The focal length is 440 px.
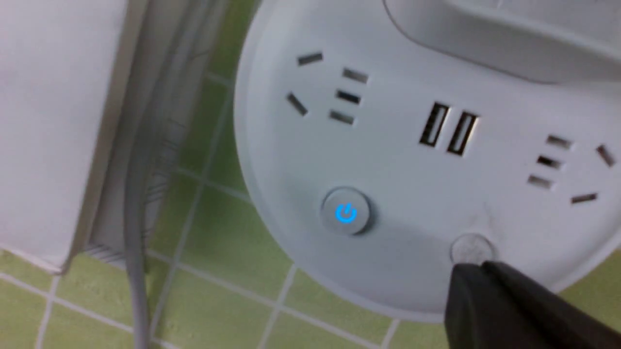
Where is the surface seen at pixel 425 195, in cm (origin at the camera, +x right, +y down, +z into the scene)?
(3.4, 0.4, 14.0)

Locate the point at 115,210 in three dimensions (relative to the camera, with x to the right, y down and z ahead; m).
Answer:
(-0.078, 0.011, 0.169)

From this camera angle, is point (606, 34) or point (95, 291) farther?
point (95, 291)

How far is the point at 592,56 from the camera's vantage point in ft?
0.39

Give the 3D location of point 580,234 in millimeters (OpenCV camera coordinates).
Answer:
(83, 16, 140)

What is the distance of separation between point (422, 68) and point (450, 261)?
6.3cm

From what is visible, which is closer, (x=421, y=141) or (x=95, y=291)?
(x=421, y=141)

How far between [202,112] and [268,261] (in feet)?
0.22

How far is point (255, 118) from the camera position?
140 mm

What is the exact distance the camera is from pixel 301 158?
0.14 metres

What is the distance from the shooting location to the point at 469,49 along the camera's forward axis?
124mm

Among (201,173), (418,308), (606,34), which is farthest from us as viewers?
(201,173)

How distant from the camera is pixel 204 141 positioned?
0.17 metres

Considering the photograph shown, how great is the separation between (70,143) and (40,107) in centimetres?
1.4

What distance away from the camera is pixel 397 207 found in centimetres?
14.1

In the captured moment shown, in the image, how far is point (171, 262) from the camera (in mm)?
188

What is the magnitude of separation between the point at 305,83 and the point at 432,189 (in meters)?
0.05

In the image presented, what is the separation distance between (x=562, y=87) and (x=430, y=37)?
1.64 inches

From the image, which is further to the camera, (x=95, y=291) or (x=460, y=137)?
(x=95, y=291)

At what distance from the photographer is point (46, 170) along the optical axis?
0.459ft

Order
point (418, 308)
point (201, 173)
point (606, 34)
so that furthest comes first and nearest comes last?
point (201, 173) → point (418, 308) → point (606, 34)

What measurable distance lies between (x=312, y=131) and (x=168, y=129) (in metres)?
0.06

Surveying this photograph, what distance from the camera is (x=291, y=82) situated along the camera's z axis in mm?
135
